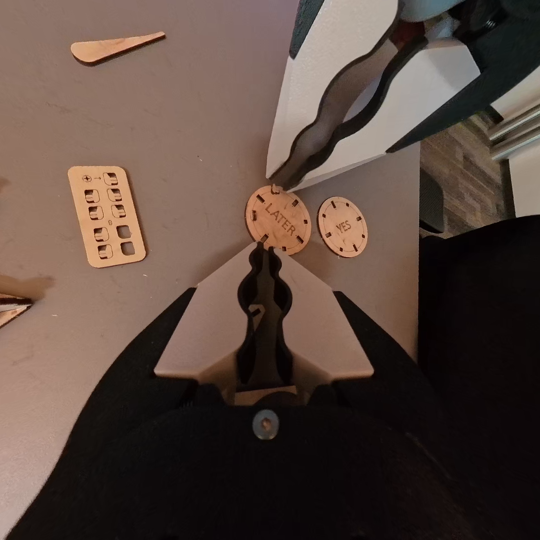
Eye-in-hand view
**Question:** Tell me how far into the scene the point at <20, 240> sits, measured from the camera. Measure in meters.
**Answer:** 0.103 m

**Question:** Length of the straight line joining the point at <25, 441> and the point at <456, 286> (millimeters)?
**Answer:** 291 mm

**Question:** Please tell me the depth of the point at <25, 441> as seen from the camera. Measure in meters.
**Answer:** 0.092 m

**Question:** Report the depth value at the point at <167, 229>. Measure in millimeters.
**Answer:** 131 mm

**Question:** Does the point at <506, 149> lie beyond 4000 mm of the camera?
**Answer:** No

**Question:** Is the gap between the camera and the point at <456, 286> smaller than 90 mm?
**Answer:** No

